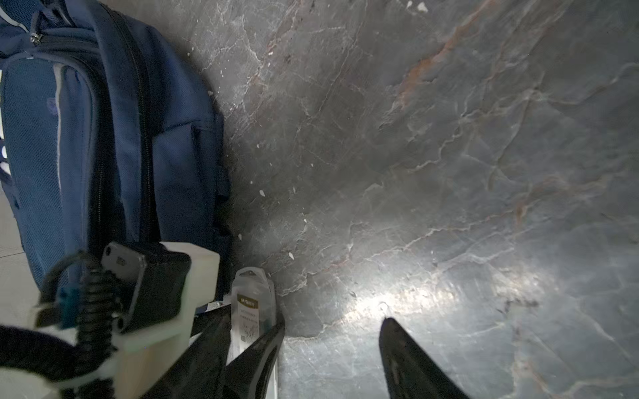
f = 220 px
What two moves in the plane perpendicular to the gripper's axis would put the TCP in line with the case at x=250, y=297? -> left: 4.9 centimetres / down: 7.8 centimetres
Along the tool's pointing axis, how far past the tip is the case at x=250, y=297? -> 8.3 centimetres
